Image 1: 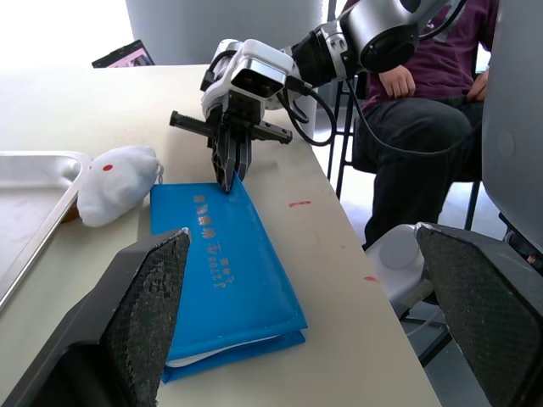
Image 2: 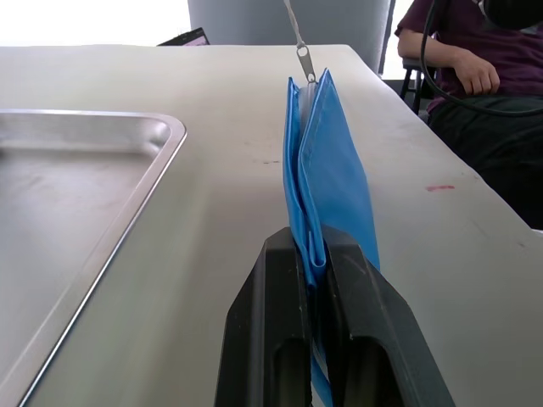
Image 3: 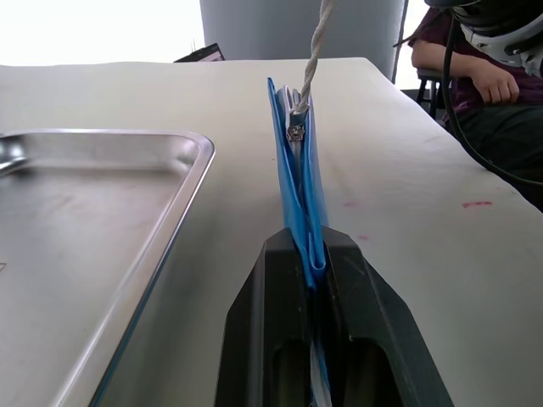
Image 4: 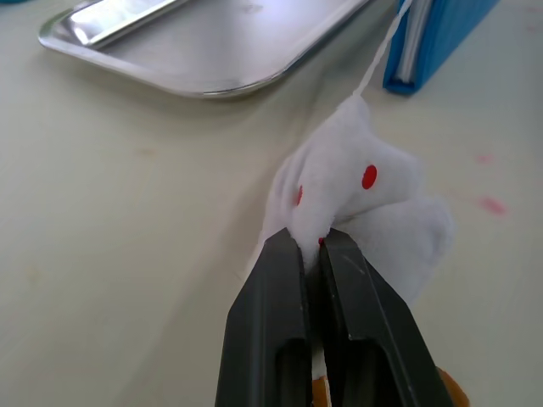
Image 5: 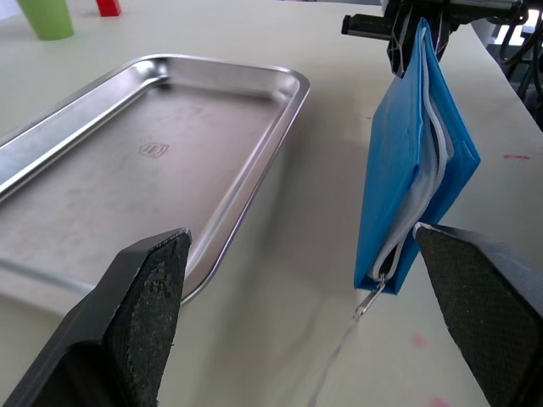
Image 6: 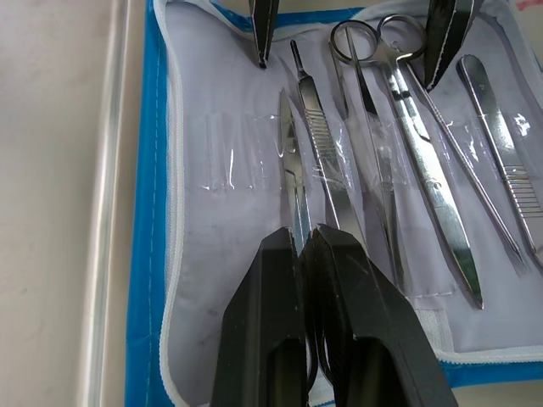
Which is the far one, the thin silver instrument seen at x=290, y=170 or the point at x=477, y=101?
the point at x=477, y=101
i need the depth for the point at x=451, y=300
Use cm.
11.3 centimetres
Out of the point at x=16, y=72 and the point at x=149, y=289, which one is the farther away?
the point at x=16, y=72
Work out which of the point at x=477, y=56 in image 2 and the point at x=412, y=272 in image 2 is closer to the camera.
the point at x=412, y=272 in image 2
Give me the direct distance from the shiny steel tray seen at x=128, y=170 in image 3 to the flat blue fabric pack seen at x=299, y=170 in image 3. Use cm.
23.0 centimetres
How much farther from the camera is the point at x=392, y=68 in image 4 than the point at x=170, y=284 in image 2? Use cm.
2.7 centimetres
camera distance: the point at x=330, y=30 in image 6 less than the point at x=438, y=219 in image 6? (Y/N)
N
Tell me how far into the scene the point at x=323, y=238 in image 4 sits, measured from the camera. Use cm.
8.5 centimetres
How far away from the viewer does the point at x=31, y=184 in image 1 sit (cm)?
32.5 centimetres
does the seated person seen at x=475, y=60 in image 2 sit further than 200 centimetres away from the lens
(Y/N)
N
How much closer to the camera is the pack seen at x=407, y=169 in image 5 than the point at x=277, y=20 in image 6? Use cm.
4.2 centimetres
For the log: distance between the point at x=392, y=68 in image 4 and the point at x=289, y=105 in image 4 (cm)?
6.2 centimetres
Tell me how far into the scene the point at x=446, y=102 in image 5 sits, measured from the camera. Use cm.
13.3 centimetres
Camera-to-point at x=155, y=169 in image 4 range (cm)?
17.0 centimetres
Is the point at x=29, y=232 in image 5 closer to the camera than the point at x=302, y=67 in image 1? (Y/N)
Y
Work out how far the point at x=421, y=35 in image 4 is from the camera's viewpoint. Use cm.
17.5 centimetres
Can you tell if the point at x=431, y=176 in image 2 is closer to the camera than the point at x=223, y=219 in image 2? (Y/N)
N
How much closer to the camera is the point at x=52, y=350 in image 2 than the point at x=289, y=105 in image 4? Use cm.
8.4 centimetres
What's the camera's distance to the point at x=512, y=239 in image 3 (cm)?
19.6 centimetres
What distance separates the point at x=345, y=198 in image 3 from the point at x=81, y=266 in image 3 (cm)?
17.6 centimetres
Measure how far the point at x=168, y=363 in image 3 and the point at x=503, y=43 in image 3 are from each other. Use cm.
28.2 centimetres
